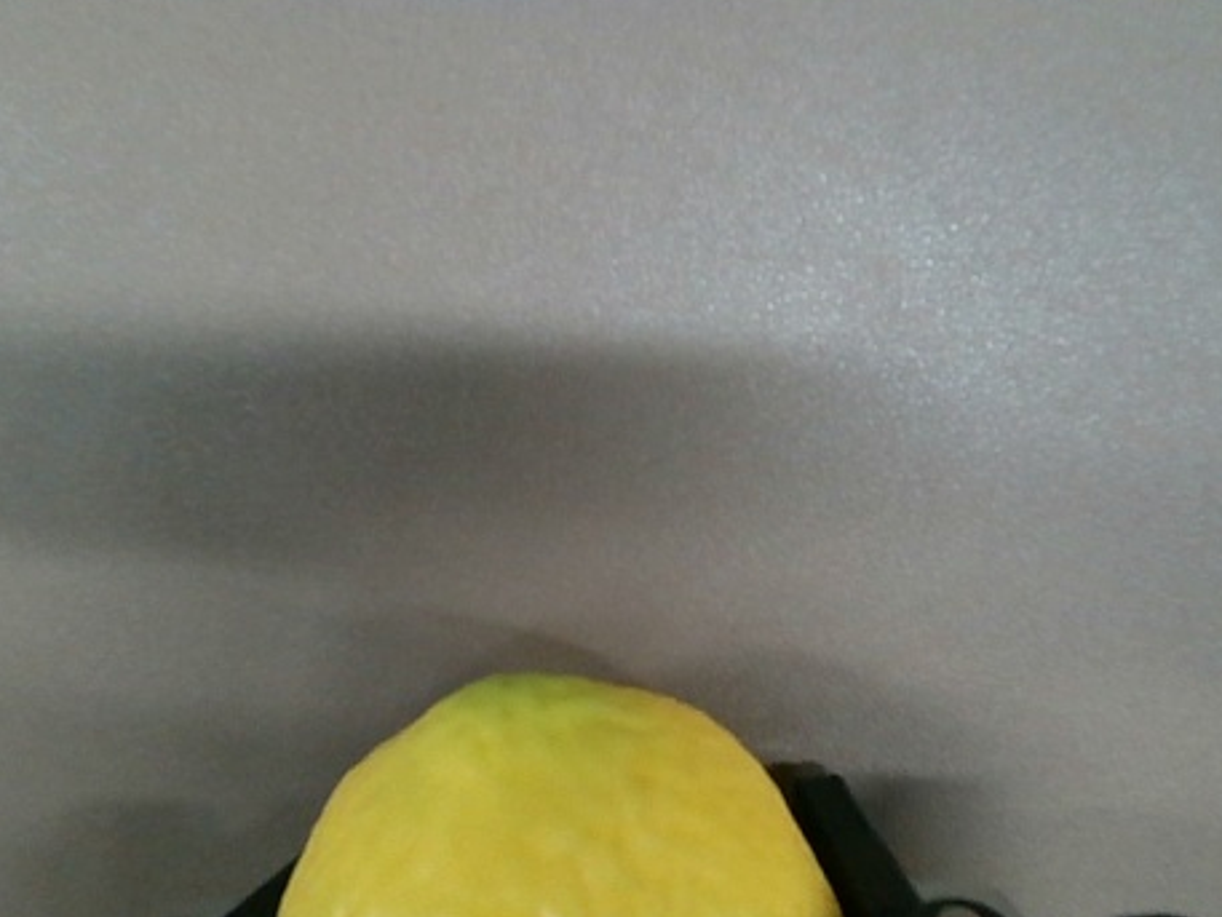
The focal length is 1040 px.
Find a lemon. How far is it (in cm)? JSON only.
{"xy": [557, 878], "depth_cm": 9.6}
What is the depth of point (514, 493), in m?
0.141
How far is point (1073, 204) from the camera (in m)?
0.138
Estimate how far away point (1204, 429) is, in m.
0.140
